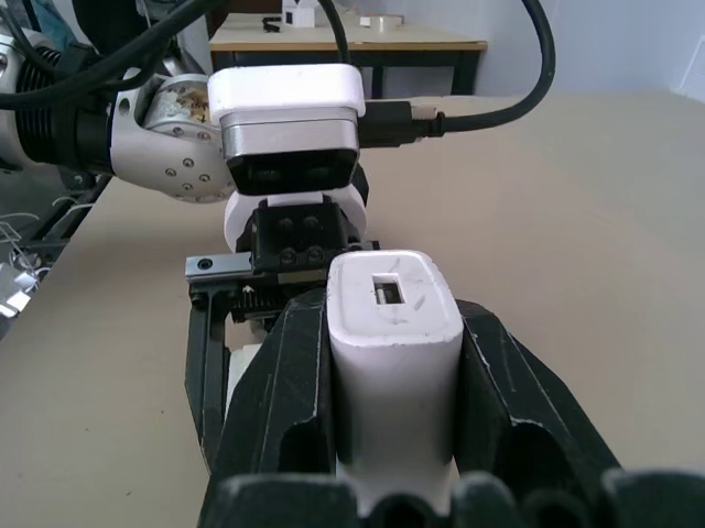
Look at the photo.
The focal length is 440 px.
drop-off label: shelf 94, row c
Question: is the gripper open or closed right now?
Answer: closed on an object

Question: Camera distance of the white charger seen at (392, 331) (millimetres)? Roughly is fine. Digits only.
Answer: 69

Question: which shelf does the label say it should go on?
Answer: it should go on shelf 94.

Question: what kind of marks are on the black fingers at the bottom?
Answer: they have light scratches and scuffs, mostly along the edges.

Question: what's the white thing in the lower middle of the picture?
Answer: a usb charger

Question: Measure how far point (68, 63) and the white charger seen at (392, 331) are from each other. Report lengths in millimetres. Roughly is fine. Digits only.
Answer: 225

